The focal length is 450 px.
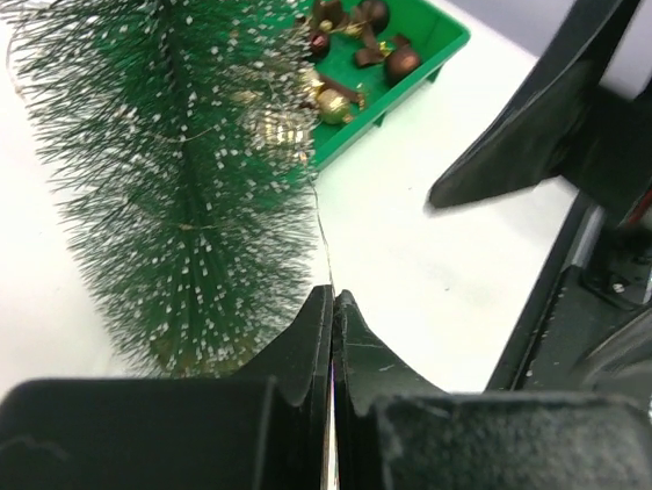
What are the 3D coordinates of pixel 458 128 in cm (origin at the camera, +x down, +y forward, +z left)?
(-14.5, 56.0, -16.5)

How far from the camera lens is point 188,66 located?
150mm

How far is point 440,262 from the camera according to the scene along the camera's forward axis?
45.2 centimetres

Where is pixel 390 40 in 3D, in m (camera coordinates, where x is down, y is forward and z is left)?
(-0.278, 0.611, -0.087)

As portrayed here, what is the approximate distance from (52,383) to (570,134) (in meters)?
0.220

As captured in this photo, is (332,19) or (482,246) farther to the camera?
(332,19)

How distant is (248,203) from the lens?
185 mm

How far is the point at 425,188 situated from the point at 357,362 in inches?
17.05

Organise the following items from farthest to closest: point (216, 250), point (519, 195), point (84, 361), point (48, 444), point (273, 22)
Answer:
point (519, 195) → point (84, 361) → point (216, 250) → point (273, 22) → point (48, 444)

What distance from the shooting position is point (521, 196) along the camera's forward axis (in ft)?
1.730

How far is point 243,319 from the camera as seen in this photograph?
22.1 cm

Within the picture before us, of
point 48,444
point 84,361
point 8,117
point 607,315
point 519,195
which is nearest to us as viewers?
point 48,444

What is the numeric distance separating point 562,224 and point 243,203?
45.5cm

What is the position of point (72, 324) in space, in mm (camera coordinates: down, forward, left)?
(61, 344, 193)

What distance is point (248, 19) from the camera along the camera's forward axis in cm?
14.7

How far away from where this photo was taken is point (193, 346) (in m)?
0.222

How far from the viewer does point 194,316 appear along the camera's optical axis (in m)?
0.210

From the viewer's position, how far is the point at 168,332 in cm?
21.3

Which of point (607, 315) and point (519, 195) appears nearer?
point (607, 315)

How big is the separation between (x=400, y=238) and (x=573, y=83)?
0.284m

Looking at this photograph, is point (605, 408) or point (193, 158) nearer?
point (605, 408)

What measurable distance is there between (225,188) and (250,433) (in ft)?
0.501
